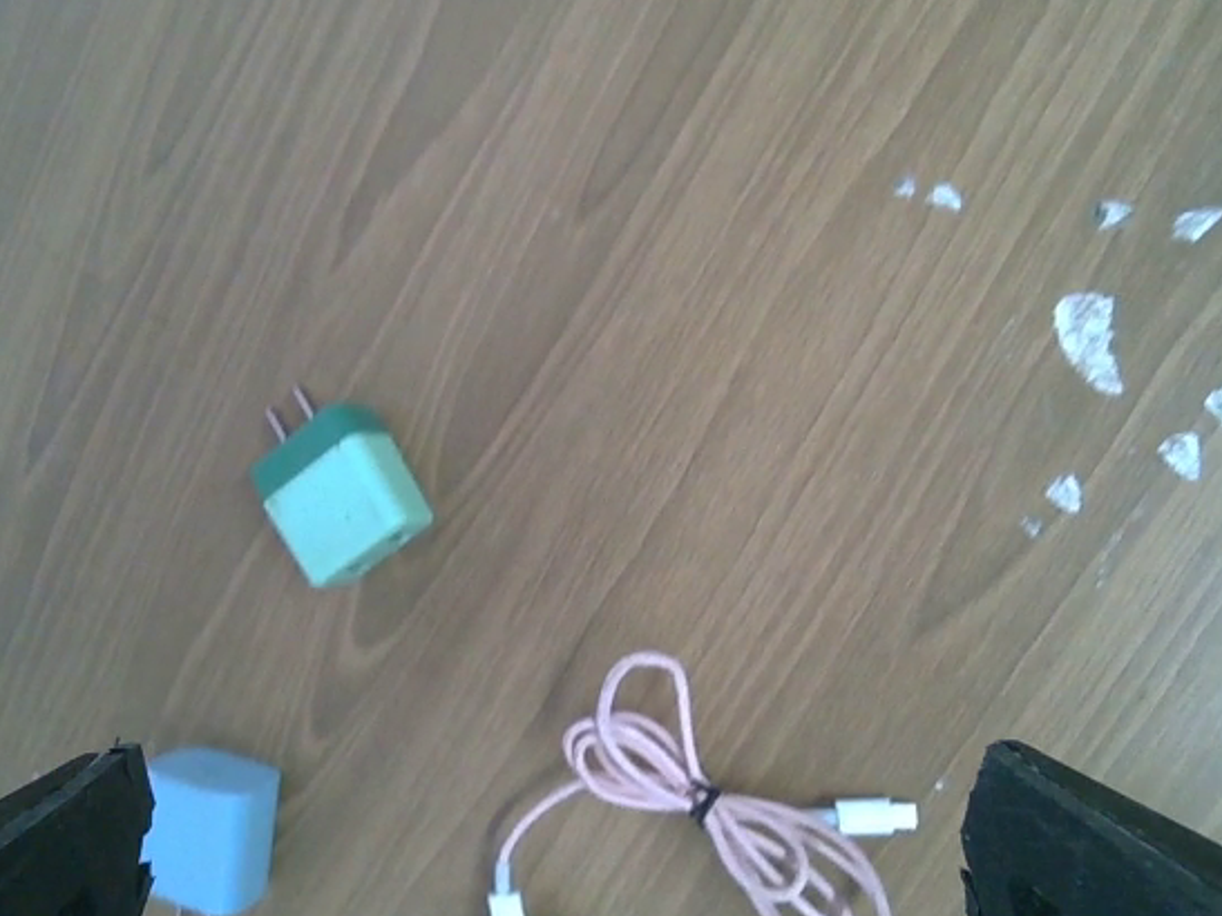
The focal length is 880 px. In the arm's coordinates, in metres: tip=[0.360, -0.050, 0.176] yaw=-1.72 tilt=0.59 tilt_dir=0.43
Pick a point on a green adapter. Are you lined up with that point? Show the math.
Green adapter: pixel (342, 501)
Where the gripper would land: (750, 627)
Offset right in the picture ≈ -0.117 m
Offset up in the picture ≈ 0.038 m
Picture right, in the arm's axes = (cos(yaw), sin(yaw)) = (cos(-1.72), sin(-1.72)) = (-0.149, -0.989)
Picture up, in the arm's axes = (-sin(yaw), cos(yaw)) = (0.989, -0.149)
Move = offset right × picture right + offset up × picture up = -0.117 × (-0.149, -0.989) + 0.038 × (0.989, -0.149) = (0.055, 0.110) m
Goal = tip + move = (0.360, -0.050) + (0.055, 0.110) = (0.415, 0.060) m
Length of the move = √(0.055² + 0.110²) = 0.123 m
Lined up (within 0.02 m)? 0.123 ≥ 0.02, so no
